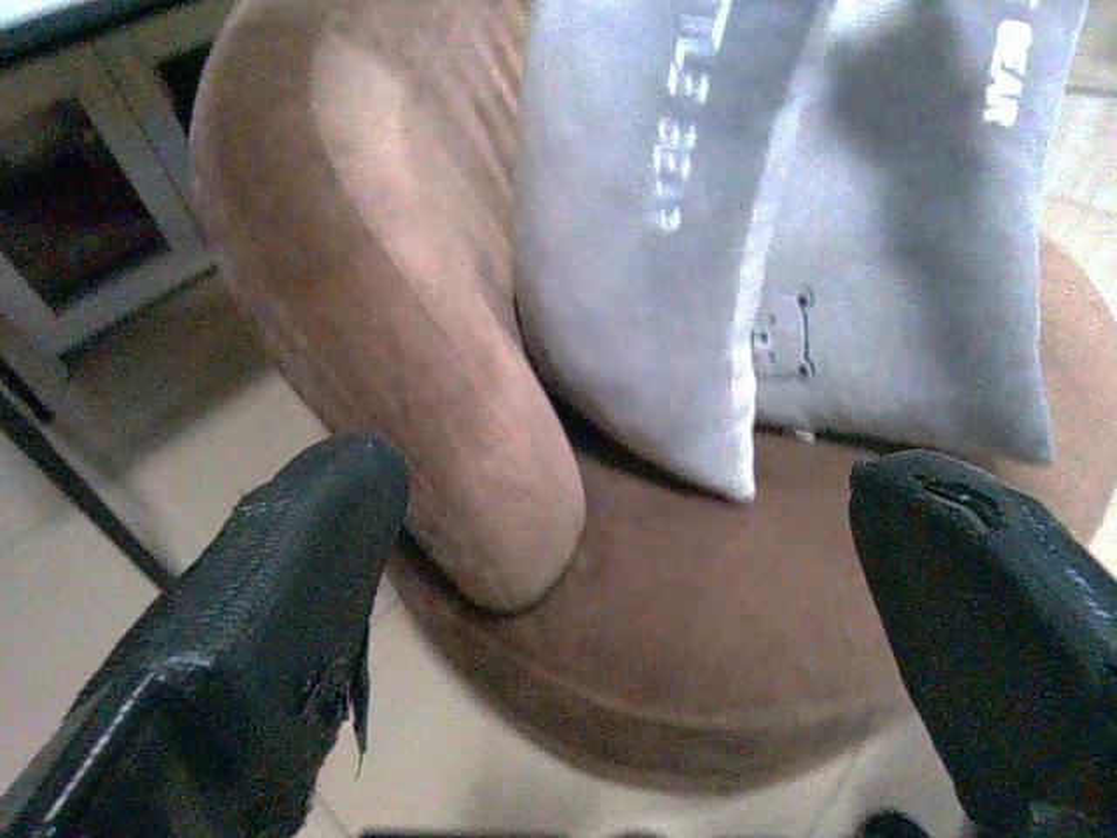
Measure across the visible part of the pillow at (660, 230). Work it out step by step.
Real size ≈ 18.5 cm
Edge pixels: (517, 208), (767, 247)
Size in the image = √((767 - 517)² + (247 - 208)²) = 253 px
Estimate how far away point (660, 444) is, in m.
0.569
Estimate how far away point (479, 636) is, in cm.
59.0
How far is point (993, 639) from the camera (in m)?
0.070
